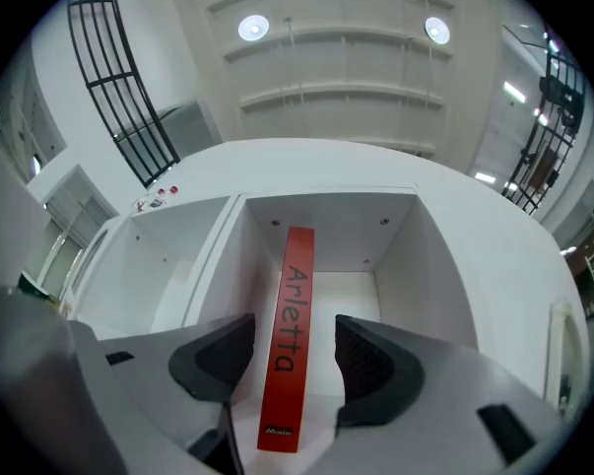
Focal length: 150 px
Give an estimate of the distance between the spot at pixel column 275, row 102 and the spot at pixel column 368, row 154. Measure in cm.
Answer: About 380.9cm.
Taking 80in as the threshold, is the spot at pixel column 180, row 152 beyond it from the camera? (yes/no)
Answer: Yes.
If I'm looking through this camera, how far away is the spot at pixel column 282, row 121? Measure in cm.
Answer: 347.9cm.
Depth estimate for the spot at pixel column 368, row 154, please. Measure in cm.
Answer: That's 89.0cm.
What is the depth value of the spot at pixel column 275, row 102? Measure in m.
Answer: Looks like 3.108m.
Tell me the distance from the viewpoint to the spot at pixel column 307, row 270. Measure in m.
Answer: 0.175m.
